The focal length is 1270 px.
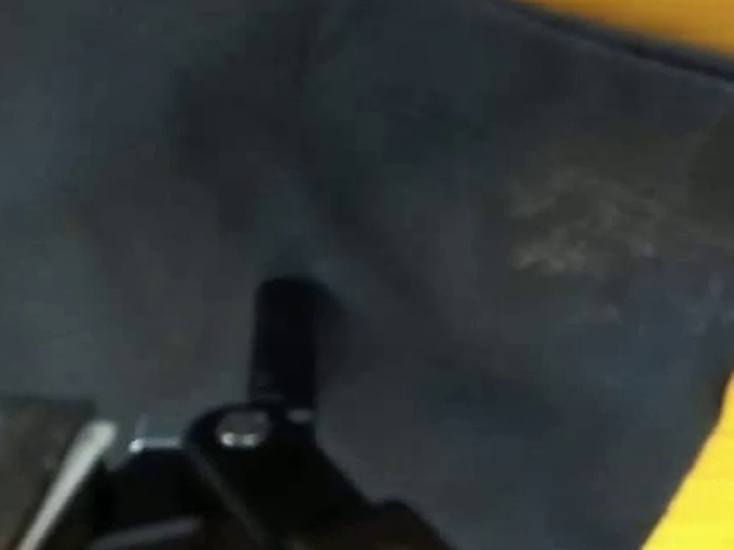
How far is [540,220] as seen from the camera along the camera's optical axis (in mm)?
158

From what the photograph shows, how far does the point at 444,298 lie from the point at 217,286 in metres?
0.030

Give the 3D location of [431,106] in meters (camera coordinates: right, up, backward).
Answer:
(0.008, 0.021, -0.153)

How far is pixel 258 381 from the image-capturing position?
0.139m

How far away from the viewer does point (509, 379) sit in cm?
17.0

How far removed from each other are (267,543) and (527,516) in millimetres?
86

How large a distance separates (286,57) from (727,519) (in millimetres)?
93

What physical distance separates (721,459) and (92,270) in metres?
0.091

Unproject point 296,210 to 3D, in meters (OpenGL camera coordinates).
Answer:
(-0.009, 0.008, -0.163)

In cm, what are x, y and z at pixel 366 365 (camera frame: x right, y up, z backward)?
(0.0, -1.2, -17.2)

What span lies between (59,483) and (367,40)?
0.066m

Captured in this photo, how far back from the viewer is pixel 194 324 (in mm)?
172

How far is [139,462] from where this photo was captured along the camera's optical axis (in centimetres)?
12.5

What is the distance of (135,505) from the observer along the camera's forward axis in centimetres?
11.9

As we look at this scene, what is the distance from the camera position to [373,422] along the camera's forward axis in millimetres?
175

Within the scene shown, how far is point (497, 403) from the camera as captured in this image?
172 mm

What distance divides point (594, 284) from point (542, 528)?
0.133 ft

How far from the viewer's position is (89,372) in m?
0.176
